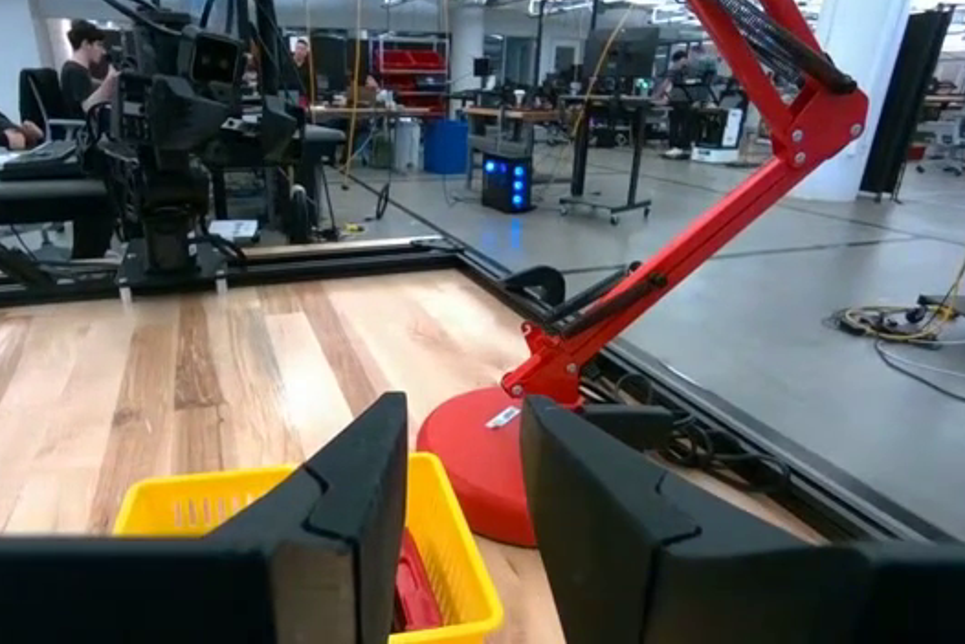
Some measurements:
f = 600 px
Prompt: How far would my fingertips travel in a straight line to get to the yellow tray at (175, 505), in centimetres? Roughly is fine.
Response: 23 cm

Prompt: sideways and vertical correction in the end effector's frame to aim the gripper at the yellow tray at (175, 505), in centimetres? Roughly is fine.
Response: 13 cm left / 13 cm down

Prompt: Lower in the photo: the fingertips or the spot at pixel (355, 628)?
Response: the spot at pixel (355, 628)

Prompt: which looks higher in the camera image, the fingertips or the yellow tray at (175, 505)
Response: the fingertips

